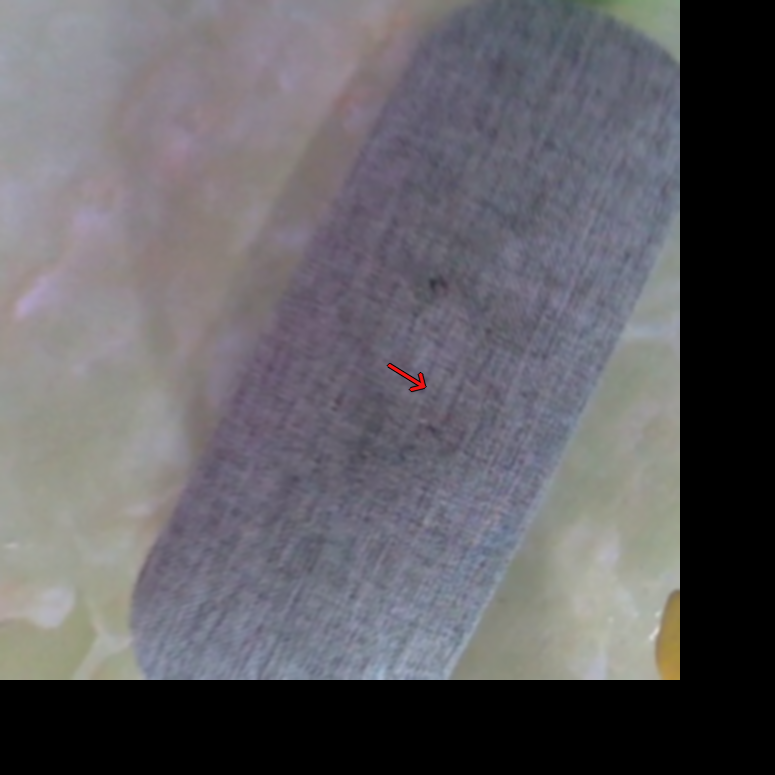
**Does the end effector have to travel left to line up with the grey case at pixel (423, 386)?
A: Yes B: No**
B

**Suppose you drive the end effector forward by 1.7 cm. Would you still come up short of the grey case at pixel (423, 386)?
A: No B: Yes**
B

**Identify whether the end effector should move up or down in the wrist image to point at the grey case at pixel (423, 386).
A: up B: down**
A

